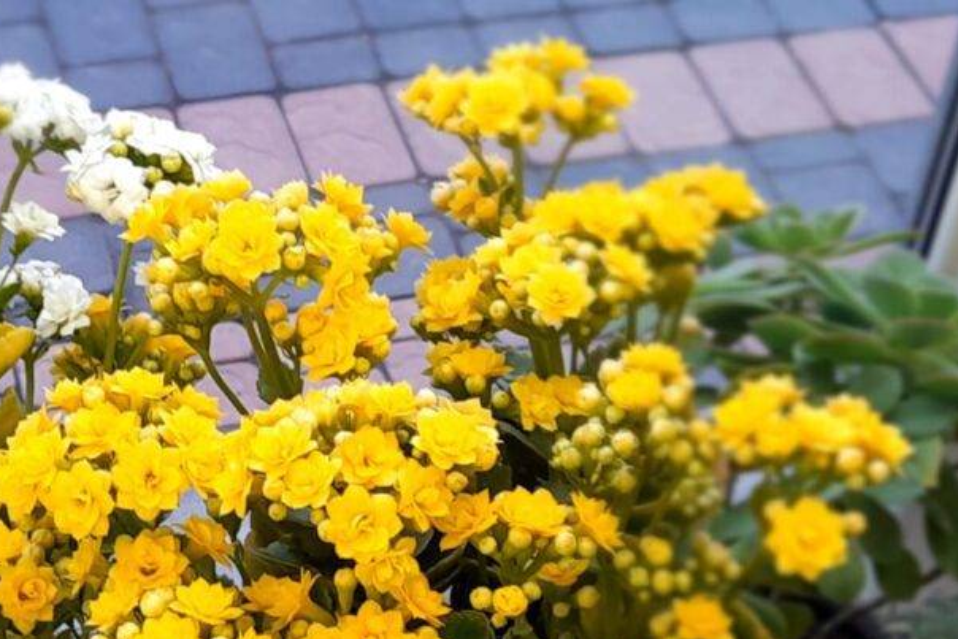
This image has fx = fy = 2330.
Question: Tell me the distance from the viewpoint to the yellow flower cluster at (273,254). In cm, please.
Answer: 67.5

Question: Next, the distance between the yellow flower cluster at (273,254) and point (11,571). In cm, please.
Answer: 11.8

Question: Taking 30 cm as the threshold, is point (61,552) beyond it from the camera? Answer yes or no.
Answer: Yes.

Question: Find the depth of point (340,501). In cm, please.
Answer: 65.0

